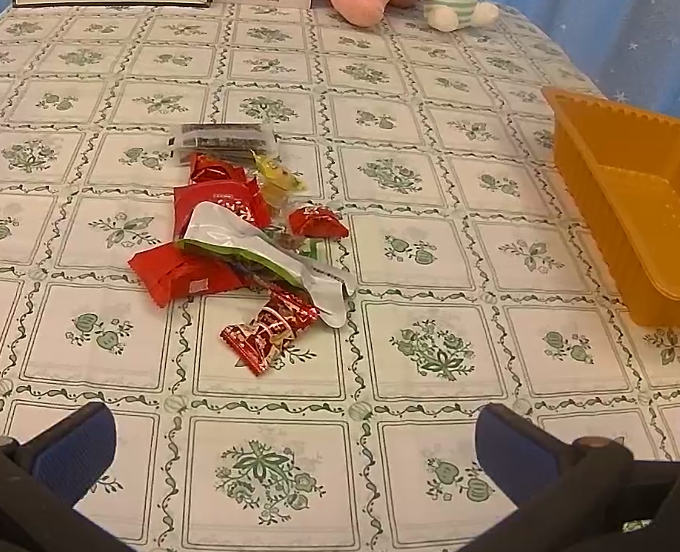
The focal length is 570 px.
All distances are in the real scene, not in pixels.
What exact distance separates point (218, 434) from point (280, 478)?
40 millimetres

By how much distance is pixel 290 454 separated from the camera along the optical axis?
0.290 metres

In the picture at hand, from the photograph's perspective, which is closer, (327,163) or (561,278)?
(561,278)

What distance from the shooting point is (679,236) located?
0.498 metres

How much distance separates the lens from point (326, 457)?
0.958ft

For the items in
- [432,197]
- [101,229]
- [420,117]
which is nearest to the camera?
[101,229]

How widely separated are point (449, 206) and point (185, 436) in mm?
279

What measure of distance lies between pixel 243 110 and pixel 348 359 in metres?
0.280

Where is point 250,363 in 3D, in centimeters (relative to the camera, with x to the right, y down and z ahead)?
(-5.0, 4.9, 31.9)

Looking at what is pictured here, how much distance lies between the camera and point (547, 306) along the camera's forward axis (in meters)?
0.396

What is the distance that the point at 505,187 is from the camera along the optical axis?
1.611ft

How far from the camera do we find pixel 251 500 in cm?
26.8

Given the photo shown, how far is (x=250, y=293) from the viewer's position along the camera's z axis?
36.0 cm

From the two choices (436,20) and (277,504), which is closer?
(277,504)

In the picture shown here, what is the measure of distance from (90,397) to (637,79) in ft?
3.592

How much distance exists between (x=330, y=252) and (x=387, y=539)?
0.662ft

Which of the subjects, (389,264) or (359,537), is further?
(389,264)

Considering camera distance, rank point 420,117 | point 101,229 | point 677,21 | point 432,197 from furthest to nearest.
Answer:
point 677,21, point 420,117, point 432,197, point 101,229

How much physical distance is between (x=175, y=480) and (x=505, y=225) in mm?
319

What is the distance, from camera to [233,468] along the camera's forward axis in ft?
0.913

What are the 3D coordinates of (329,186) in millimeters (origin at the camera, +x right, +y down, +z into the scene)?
(-8, -71, 451)

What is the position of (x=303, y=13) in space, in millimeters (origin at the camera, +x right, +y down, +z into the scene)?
(-43, -343, 696)

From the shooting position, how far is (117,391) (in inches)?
11.61
